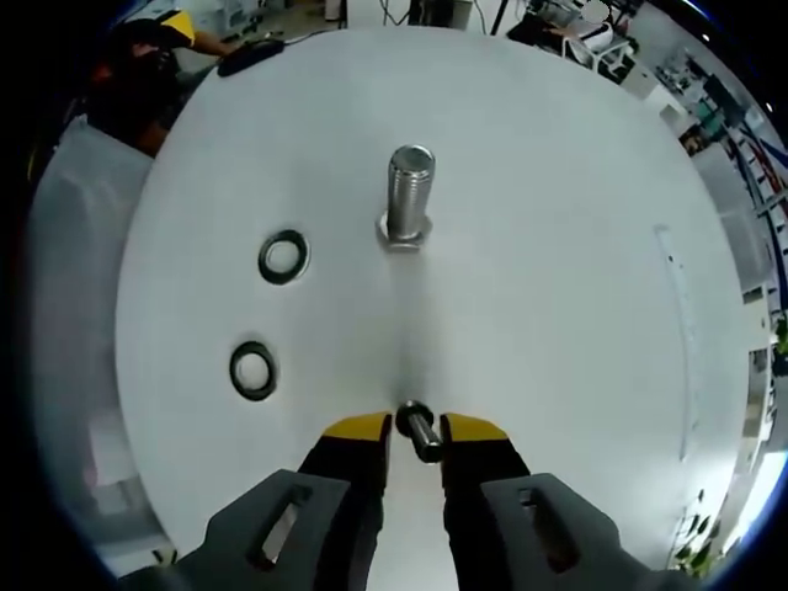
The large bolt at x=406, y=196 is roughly 1.9 cm across.
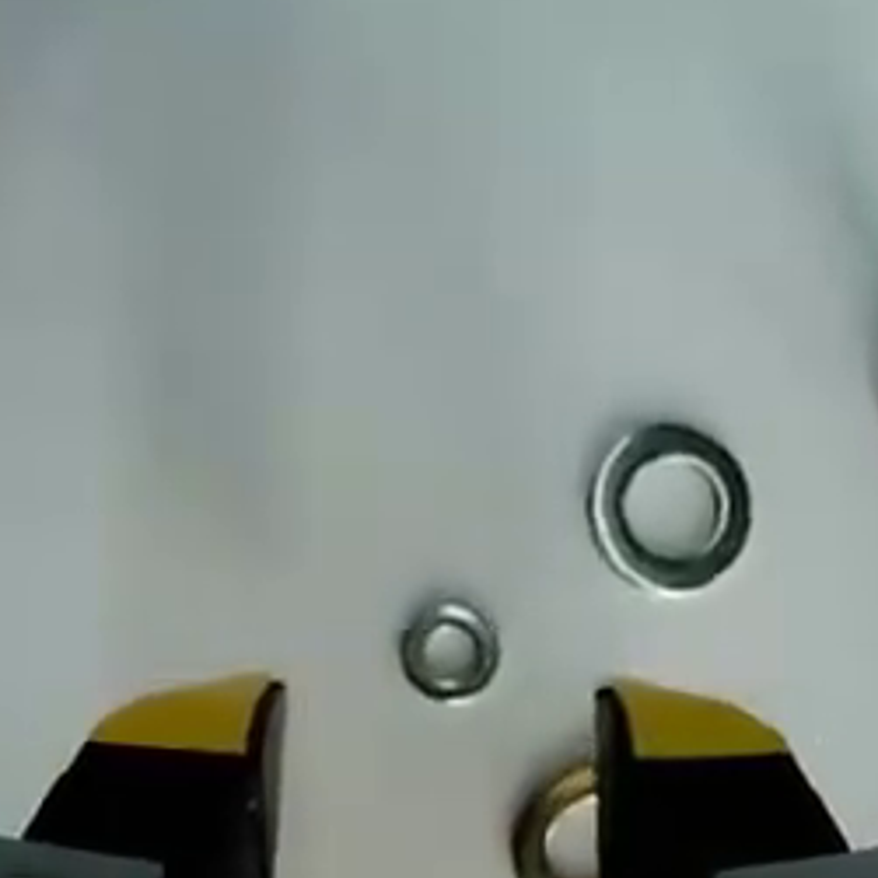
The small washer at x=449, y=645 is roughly 1.9 cm across.
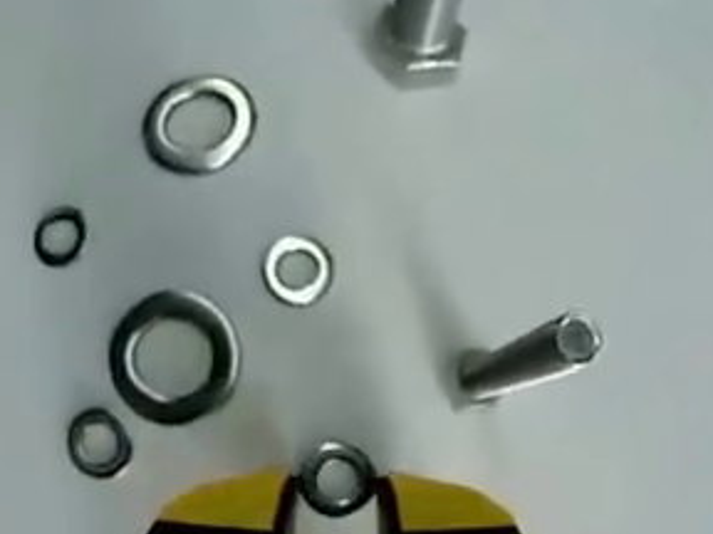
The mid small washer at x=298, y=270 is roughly 1.8 cm across.
